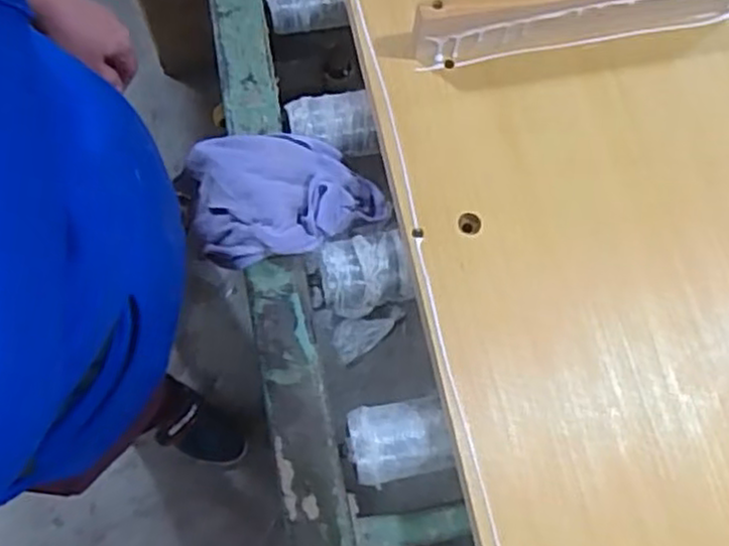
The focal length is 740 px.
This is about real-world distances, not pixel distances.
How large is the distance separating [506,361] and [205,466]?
82.4cm

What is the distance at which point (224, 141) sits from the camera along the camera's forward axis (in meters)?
0.66

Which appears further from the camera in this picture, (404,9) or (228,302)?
(228,302)

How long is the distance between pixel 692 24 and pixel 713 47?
29mm

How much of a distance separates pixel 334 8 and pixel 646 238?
369mm

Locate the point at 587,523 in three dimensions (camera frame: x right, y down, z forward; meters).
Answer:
(0.168, 0.188, 0.557)

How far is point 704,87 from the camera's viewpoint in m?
0.67

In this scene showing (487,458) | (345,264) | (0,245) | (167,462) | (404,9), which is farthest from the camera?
(167,462)

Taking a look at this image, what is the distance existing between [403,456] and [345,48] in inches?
34.24

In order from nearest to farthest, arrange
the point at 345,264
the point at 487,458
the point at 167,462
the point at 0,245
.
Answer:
the point at 0,245
the point at 487,458
the point at 345,264
the point at 167,462

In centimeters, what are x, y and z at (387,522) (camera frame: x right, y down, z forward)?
(1.9, 20.9, 61.6)

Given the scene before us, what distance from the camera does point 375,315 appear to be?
135.8 centimetres

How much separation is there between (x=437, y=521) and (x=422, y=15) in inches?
16.61

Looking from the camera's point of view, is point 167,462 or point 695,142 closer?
point 695,142

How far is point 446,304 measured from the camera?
604 mm

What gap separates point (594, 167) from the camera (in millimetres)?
637

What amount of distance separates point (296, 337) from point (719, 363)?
33.9 centimetres

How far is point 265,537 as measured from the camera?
1236 millimetres

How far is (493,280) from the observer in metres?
0.61

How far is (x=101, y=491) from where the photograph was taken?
1247 mm

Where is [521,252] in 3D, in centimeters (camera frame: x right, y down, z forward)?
(13.1, -1.7, 61.6)

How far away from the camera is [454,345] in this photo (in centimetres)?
59.4

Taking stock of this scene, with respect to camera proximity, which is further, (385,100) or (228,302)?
(228,302)
